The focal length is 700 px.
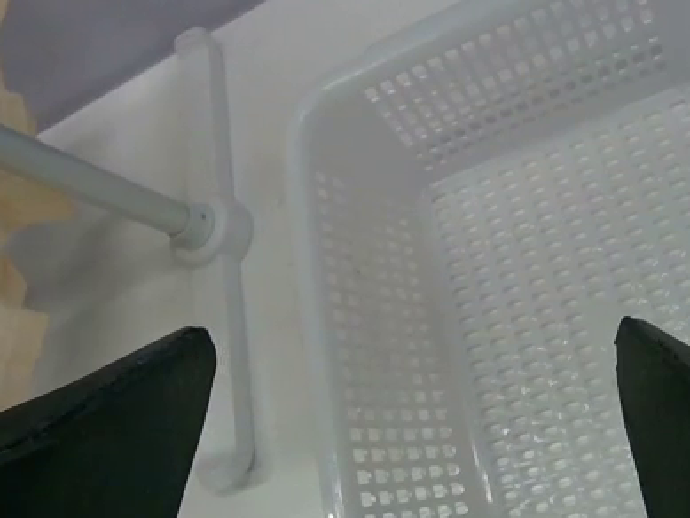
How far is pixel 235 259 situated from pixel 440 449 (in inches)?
8.81

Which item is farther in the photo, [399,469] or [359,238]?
[359,238]

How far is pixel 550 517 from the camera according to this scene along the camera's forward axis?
1.195ft

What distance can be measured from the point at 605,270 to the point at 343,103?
17.8 centimetres

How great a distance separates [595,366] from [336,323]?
0.145 metres

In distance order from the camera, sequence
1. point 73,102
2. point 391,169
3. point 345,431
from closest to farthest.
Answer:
point 345,431
point 391,169
point 73,102

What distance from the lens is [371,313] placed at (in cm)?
38.7

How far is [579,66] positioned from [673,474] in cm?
32.2

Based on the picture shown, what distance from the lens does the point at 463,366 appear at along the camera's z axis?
1.356ft

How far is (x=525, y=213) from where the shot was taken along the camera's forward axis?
42.1 centimetres

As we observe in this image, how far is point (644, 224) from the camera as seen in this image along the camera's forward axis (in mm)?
381

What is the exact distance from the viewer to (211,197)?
536mm

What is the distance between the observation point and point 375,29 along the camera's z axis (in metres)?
0.533

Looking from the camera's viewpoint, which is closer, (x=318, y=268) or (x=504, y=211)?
(x=318, y=268)

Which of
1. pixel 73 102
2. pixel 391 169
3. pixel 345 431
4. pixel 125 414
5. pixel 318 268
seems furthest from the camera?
pixel 73 102

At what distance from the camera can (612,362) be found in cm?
37.0

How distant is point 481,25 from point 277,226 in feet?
0.738

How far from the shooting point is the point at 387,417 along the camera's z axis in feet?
1.191

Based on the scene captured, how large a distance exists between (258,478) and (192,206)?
0.634 ft

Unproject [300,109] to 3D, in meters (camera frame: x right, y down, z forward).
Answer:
(-0.024, -0.085, 0.403)

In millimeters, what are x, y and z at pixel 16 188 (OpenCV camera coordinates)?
(-196, -43, 448)

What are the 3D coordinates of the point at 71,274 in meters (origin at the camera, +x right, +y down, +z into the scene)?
(-0.229, 0.012, 0.625)

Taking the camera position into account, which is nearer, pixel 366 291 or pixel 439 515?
pixel 439 515
